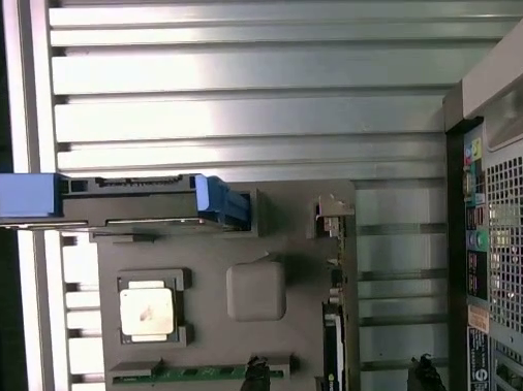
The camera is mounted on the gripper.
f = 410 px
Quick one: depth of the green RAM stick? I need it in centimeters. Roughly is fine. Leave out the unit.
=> 33
